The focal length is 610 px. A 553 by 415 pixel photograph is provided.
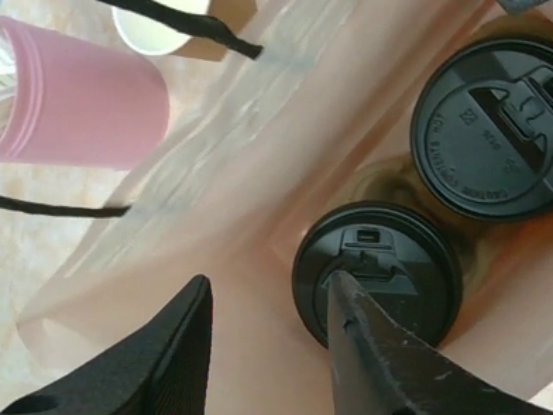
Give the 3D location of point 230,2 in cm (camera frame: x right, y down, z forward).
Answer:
(-3.3, -14.7, 43.5)

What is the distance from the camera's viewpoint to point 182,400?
3.92 inches

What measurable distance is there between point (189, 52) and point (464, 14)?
8.66 inches

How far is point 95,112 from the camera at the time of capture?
0.467 meters

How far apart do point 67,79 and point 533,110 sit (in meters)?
0.320

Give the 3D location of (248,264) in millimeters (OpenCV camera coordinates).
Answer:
(-15, 31, 333)

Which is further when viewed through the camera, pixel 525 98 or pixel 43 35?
pixel 43 35

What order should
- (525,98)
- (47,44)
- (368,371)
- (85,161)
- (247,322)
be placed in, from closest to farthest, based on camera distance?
(368,371), (525,98), (247,322), (47,44), (85,161)

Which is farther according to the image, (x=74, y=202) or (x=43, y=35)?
(x=74, y=202)

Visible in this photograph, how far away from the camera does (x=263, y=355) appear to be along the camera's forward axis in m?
0.296

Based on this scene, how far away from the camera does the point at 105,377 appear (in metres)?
0.085

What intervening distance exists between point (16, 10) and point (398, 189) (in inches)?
19.52

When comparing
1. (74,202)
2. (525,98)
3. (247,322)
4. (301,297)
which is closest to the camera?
(525,98)

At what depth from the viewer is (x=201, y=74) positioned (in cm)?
51.9

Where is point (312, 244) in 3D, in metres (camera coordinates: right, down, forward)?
(0.019, 0.020, 0.324)

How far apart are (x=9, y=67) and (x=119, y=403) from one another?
43.3 cm

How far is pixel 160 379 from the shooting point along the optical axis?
84 mm

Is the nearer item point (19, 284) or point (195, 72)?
point (195, 72)

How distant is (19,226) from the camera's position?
63.6 cm

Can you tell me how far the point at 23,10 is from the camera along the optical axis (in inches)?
24.76

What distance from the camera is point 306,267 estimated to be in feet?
1.071

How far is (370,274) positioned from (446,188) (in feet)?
0.189
